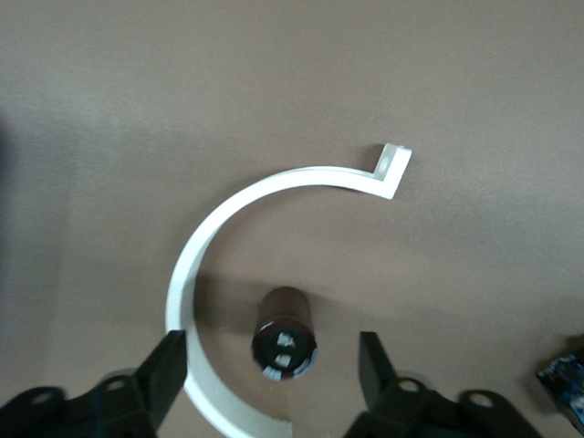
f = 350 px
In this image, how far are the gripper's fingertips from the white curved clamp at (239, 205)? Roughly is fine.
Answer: 7 centimetres
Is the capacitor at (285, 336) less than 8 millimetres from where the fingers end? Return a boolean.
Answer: false
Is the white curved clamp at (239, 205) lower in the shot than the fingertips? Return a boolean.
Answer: false
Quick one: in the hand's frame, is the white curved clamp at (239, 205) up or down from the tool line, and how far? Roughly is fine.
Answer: up by 7 centimetres
